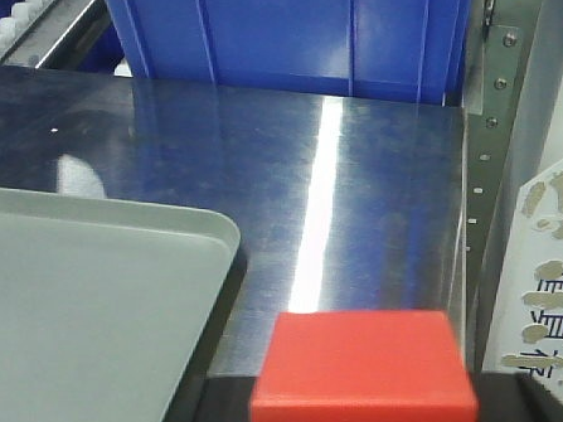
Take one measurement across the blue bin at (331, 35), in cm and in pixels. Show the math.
Real size ≈ 31.6 cm
Edges: (120, 35), (464, 35)
Apparent size = 464 - 120 = 344 px
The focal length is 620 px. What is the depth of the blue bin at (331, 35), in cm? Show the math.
Distance from the camera = focal length · real size / apparent size = 620 · 31.6 / 344 = 57.0 cm
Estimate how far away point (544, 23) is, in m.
0.79
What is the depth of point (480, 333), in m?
1.04
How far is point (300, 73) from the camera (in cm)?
58.9
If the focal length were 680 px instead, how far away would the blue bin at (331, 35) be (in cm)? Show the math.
Distance from the camera = focal length · real size / apparent size = 680 · 31.6 / 344 = 62.5 cm
